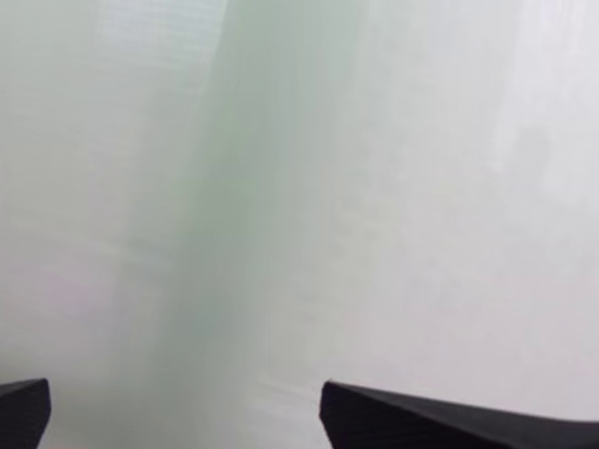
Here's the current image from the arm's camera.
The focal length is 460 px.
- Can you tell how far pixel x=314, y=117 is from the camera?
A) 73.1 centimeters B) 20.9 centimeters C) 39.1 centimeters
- C) 39.1 centimeters
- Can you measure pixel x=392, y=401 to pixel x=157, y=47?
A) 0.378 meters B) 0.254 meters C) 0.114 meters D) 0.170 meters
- A) 0.378 meters
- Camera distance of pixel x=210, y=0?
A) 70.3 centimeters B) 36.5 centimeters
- B) 36.5 centimeters
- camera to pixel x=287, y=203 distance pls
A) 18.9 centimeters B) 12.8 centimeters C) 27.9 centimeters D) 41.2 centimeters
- D) 41.2 centimeters
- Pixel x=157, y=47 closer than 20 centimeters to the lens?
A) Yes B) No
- B) No
